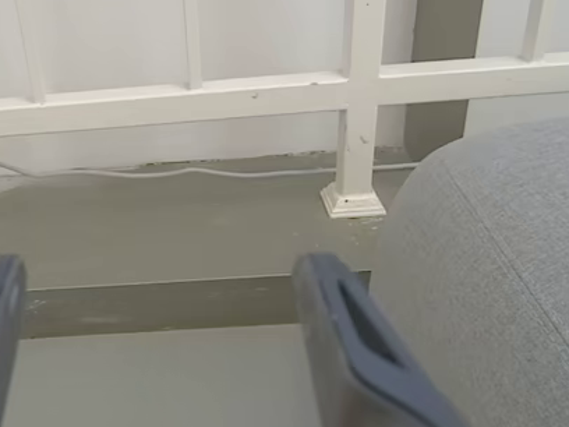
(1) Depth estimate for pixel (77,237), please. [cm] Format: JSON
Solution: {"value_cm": 90.3}
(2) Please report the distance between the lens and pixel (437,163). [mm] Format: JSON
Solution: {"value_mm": 552}
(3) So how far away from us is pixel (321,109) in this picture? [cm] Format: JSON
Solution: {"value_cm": 88.1}
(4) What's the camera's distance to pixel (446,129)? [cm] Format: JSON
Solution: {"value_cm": 114.6}
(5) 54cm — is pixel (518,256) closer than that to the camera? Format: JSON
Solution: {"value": true}
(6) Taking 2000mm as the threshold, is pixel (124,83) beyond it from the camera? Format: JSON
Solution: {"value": false}
